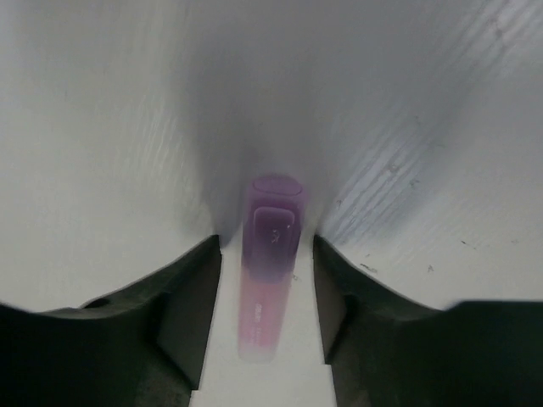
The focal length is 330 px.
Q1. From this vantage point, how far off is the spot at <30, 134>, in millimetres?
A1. ~123 mm

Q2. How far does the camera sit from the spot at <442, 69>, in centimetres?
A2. ~10.4 cm

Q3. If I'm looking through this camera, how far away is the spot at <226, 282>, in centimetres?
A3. ~16.5 cm

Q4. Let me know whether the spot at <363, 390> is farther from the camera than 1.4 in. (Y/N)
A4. Y

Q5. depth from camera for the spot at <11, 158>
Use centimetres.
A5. ~13.0 cm

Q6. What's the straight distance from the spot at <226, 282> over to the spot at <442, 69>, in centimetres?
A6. ~12.9 cm

